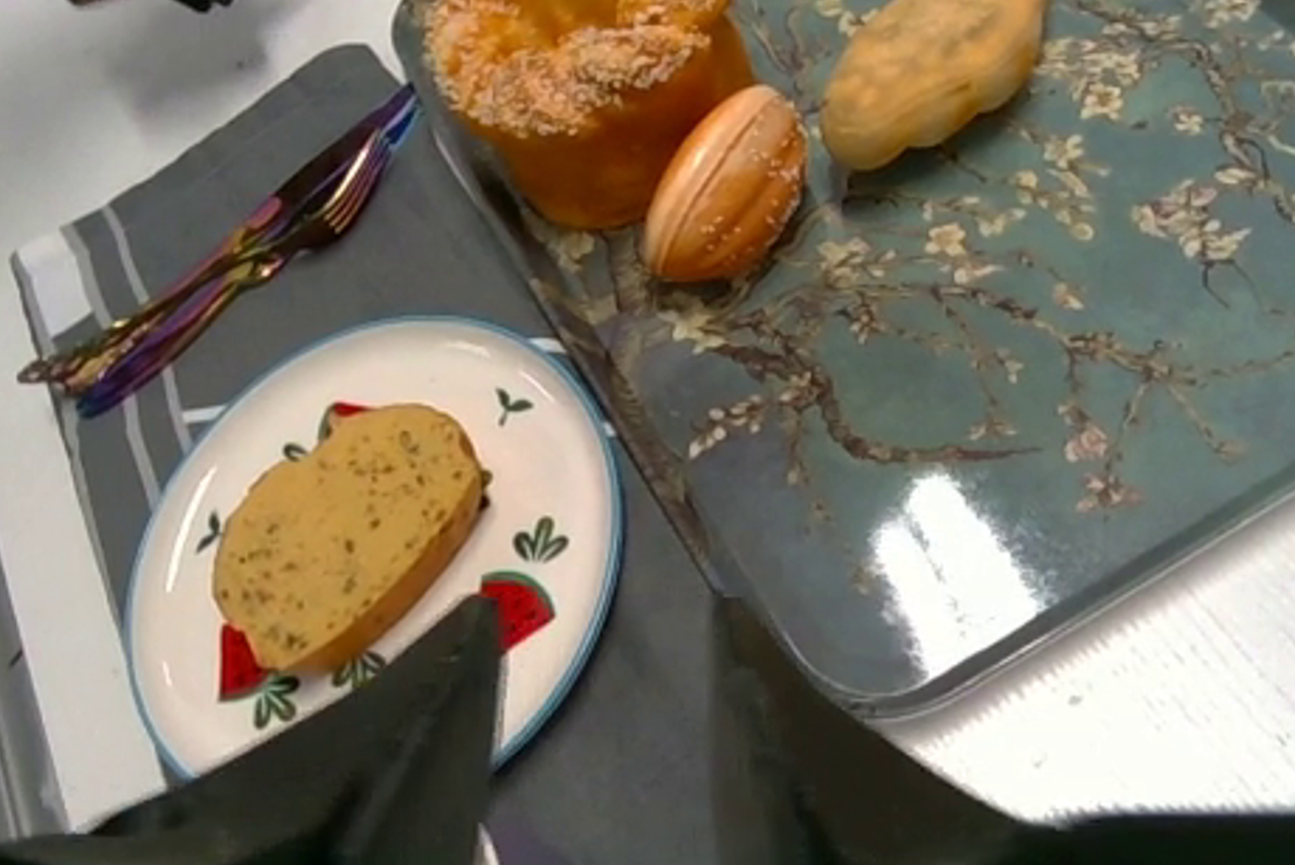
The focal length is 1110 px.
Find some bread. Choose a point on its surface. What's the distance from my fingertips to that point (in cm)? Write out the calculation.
Where the fingertips would meet: pixel (604, 624), depth ≈ 14.9 cm
Bread: pixel (342, 539), depth ≈ 40.6 cm
Forward = object depth − fingertip depth = 40.6 − 14.9 = 25.7 cm
Right of the fingertips ≈ -10.8 cm
Down from the fingertips ≈ -0.3 cm
Distance = √(forward² + right² + down²) = √(25.7² + (-10.8)² + (-0.3)²) = 27.9 cm
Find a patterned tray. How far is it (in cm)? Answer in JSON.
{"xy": [1065, 342], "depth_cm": 38.5}
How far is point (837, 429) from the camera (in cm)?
39.8
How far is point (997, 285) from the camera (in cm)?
40.1
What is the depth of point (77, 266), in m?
0.554
